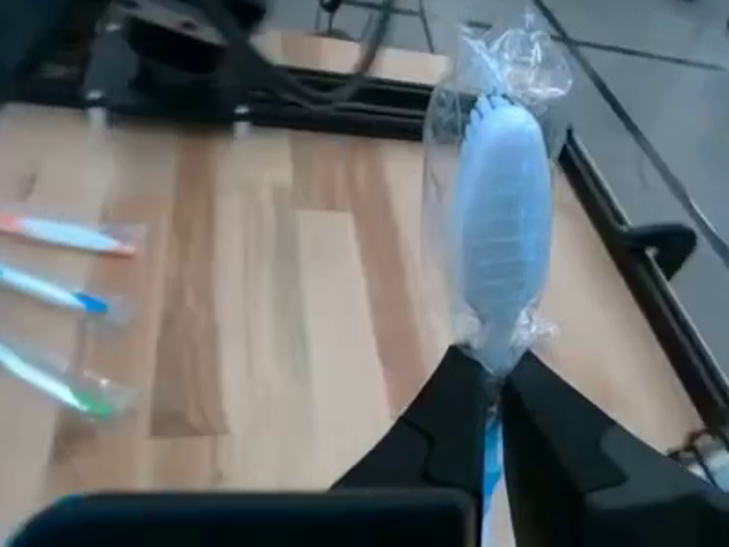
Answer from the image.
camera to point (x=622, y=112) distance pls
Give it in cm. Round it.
258

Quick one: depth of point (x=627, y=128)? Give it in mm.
2480

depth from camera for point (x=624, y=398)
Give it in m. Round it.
0.39

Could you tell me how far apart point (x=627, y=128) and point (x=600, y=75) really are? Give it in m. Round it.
0.47

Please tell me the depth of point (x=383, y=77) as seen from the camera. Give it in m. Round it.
0.61

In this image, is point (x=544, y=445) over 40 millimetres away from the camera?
yes

